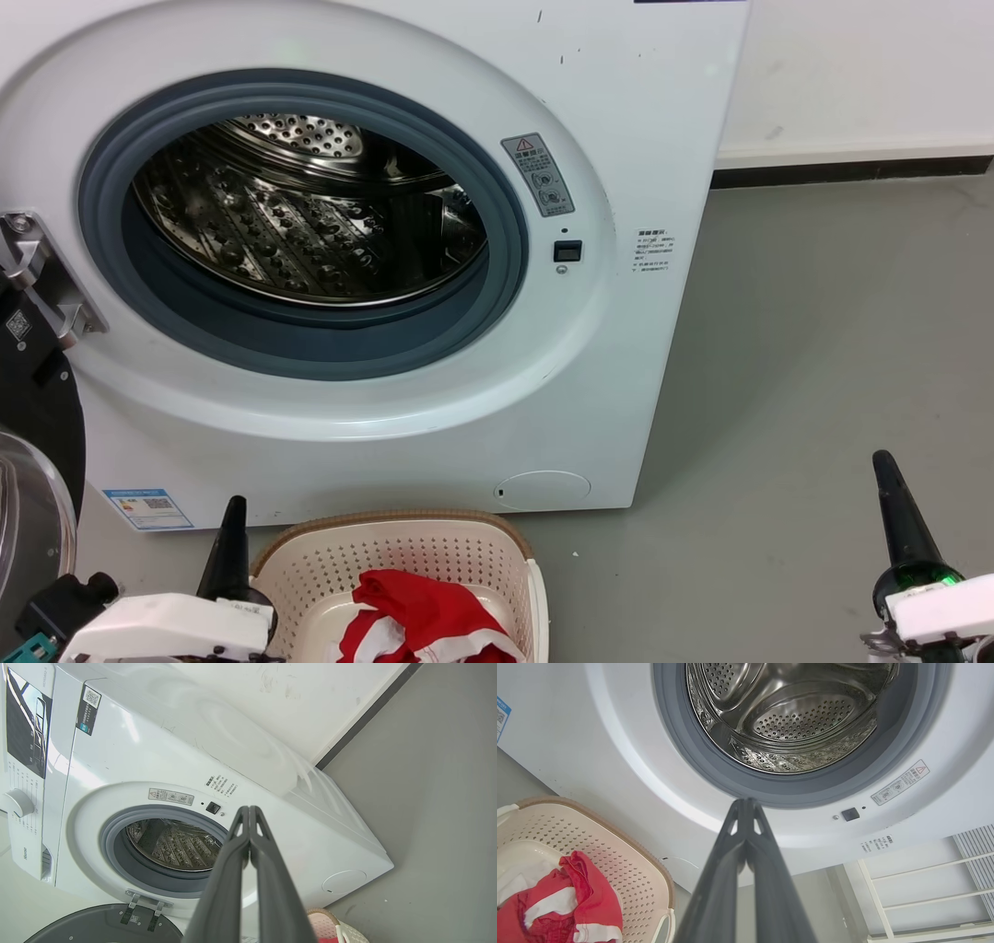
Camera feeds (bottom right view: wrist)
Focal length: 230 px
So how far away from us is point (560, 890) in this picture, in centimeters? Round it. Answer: approx. 34 centimeters
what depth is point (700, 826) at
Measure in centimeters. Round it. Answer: approx. 42 centimeters
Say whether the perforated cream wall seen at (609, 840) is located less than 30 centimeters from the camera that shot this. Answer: no
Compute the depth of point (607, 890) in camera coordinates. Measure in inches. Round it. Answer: approx. 16 inches
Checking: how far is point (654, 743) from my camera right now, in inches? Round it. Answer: approx. 14 inches
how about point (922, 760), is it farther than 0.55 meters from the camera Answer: no
